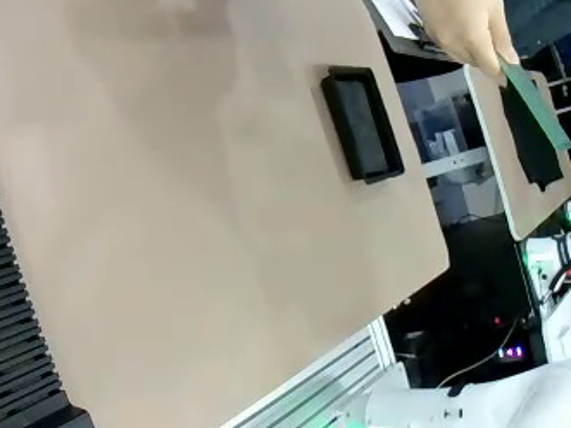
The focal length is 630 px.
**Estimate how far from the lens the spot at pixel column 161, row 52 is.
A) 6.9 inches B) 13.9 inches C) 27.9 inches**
C

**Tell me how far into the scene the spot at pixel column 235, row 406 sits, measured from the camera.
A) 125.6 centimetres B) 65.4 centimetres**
B

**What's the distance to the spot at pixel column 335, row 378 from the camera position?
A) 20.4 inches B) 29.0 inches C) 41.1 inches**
C

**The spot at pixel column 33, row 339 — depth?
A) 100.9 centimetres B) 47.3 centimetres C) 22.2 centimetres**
B

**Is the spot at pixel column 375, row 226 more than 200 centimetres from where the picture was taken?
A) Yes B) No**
B

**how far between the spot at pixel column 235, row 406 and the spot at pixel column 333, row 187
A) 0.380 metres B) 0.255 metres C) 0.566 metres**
A

